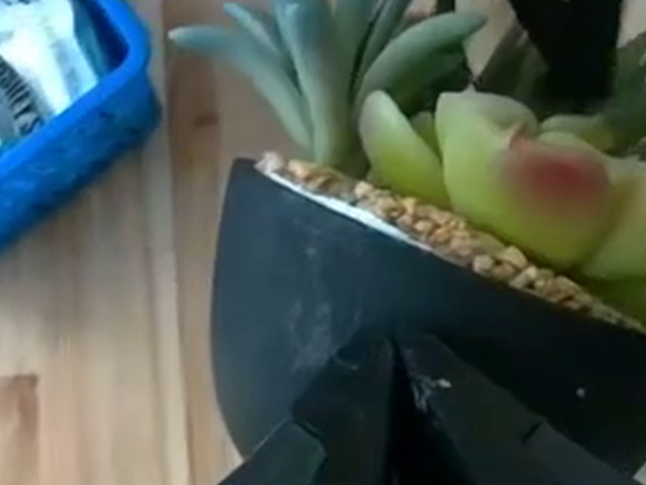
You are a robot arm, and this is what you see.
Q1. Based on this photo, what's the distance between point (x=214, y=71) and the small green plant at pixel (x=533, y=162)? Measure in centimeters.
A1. Around 12.5 cm

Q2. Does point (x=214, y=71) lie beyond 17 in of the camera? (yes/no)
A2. No

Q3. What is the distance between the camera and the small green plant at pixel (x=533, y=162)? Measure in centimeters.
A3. Around 11.7 cm

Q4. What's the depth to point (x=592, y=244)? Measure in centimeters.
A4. Around 11.7 cm

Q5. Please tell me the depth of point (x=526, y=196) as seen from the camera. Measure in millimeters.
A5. Around 117 mm

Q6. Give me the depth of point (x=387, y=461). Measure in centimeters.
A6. Around 7.1 cm

